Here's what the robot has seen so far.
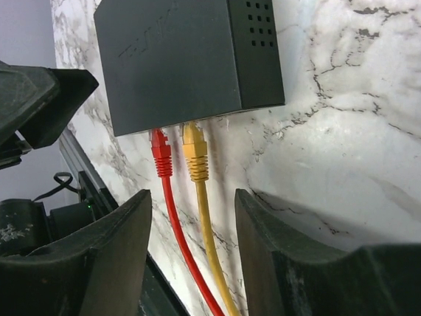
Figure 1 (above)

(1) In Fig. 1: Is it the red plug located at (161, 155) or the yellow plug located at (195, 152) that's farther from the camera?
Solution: The red plug.
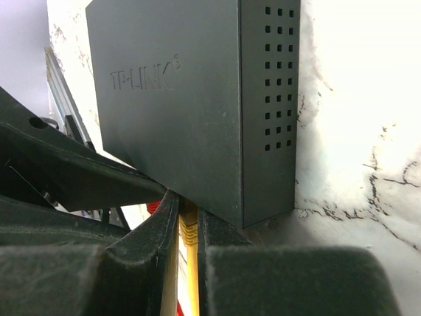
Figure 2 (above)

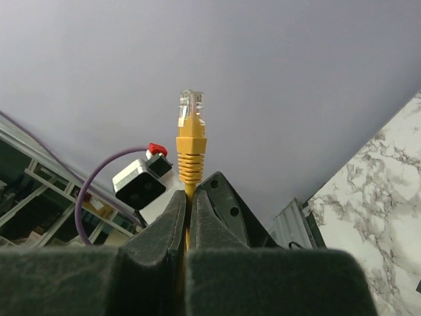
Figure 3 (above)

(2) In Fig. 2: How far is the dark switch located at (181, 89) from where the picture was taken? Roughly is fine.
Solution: 4 inches.
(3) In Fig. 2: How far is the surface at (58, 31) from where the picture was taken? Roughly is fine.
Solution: 16 inches.
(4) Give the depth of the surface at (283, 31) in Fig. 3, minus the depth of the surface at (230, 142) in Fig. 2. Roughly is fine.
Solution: 22 inches.
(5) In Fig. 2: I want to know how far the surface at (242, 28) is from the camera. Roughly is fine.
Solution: 3 inches.
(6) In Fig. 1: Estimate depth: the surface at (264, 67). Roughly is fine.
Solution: 5 inches.
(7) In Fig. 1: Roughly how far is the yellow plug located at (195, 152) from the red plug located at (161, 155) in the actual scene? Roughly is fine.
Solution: 2 inches.
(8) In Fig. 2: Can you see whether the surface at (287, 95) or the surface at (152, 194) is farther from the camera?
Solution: The surface at (152, 194).
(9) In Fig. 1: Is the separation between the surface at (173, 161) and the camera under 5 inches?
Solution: No.
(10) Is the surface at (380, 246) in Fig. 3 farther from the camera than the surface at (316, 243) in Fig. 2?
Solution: Yes.
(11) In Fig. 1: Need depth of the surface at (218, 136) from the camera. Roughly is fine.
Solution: 7 inches.
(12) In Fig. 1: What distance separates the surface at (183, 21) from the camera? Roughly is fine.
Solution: 5 inches.
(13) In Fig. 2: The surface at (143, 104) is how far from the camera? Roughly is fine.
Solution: 5 inches.
